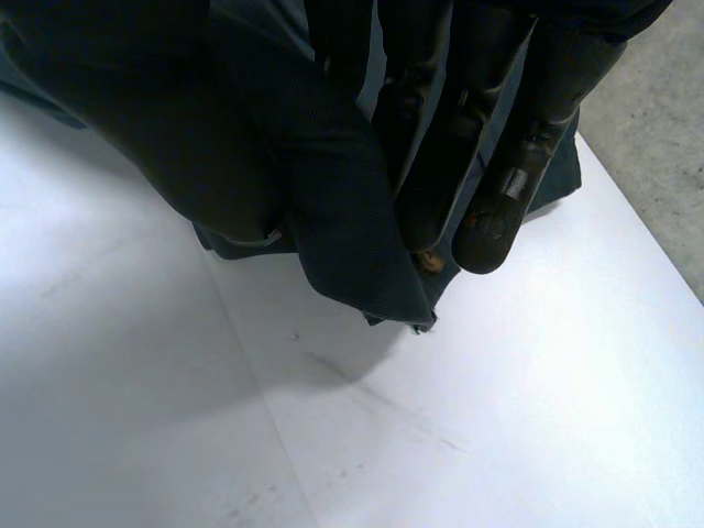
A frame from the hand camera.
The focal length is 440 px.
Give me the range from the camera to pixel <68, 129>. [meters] That's 0.154 meters.
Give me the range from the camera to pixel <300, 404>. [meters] That's 0.153 meters.
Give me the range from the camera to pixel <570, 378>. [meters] That's 0.258 meters.
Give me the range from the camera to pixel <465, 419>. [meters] That's 0.194 meters.
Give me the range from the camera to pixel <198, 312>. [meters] That's 0.149 meters.
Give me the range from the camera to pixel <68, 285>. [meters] That's 0.129 meters.
